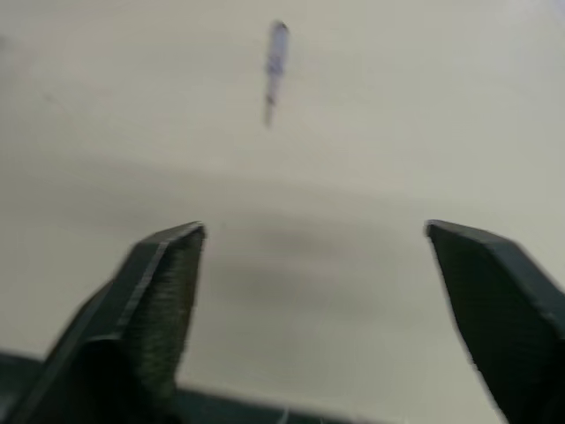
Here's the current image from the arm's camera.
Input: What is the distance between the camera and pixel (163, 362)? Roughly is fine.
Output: Estimated at 68 mm.
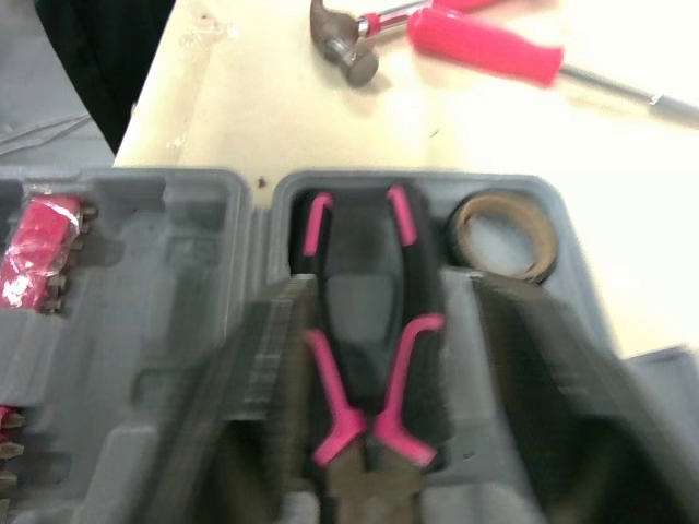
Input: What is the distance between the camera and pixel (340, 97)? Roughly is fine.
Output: Estimated at 214 mm.
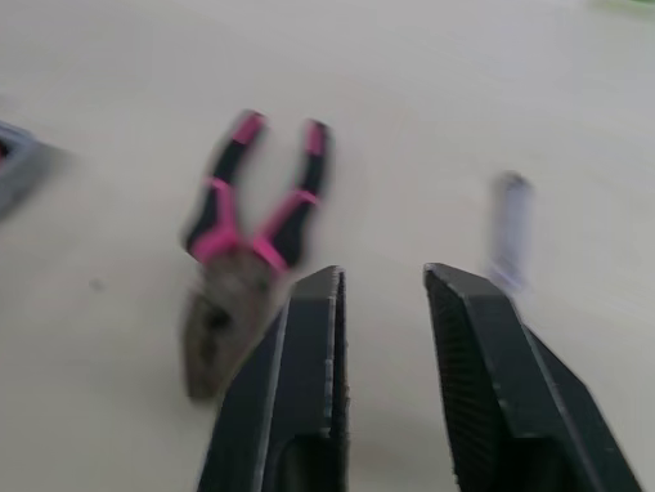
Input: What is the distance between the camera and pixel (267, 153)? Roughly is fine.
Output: Estimated at 266 mm.
